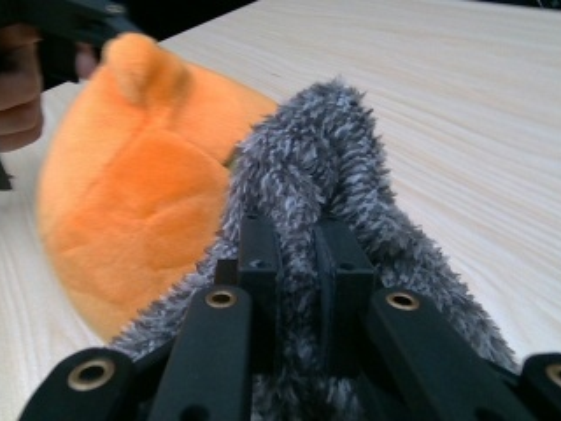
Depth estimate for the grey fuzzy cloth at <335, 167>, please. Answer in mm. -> 95 millimeters
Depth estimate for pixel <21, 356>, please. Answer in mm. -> 193 millimeters
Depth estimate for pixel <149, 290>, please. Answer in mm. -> 137 millimeters
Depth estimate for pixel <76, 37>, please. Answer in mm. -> 166 millimeters
